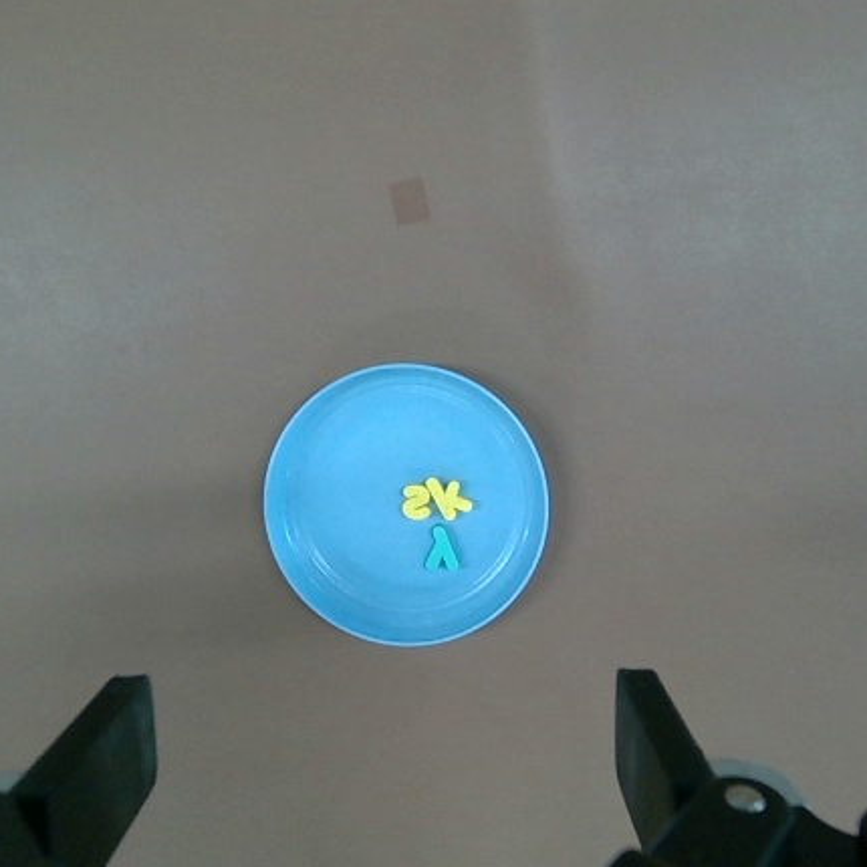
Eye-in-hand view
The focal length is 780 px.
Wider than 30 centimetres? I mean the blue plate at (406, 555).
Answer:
Nope
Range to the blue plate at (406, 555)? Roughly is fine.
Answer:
It's roughly 56 centimetres from the lens.
